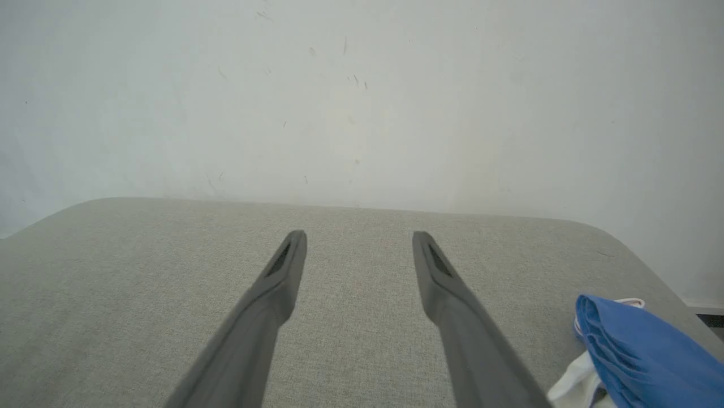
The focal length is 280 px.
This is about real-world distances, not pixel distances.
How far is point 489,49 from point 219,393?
0.557 metres

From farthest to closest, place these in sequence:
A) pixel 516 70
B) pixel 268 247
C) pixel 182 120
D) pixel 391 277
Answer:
pixel 182 120
pixel 516 70
pixel 268 247
pixel 391 277

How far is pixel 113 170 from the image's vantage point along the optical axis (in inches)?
30.21

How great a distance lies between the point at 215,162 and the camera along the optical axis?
684mm

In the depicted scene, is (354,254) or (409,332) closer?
(409,332)

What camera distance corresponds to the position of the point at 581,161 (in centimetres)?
51.8

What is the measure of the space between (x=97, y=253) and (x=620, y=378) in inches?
23.22

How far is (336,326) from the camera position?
266 millimetres

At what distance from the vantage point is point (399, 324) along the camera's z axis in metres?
0.268

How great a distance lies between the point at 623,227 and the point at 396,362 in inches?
24.30

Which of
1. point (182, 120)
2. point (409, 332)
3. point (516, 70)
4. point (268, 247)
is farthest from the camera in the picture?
point (182, 120)

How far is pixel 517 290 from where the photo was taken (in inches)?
12.02

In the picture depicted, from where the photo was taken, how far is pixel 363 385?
22.1cm

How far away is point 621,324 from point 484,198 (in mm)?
418

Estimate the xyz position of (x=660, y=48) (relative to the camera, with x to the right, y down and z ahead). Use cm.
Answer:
(47.4, -24.4, 40.8)

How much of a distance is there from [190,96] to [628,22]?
814 millimetres

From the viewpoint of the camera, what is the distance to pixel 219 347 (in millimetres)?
62

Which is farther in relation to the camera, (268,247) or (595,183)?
(595,183)

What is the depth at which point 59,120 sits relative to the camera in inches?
28.28

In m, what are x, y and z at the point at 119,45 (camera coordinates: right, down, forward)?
(-0.522, -0.343, 0.583)

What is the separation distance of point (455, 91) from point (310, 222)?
0.345 metres

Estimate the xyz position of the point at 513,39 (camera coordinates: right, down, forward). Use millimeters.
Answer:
(251, -266, 447)

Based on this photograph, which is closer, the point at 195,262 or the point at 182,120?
the point at 195,262
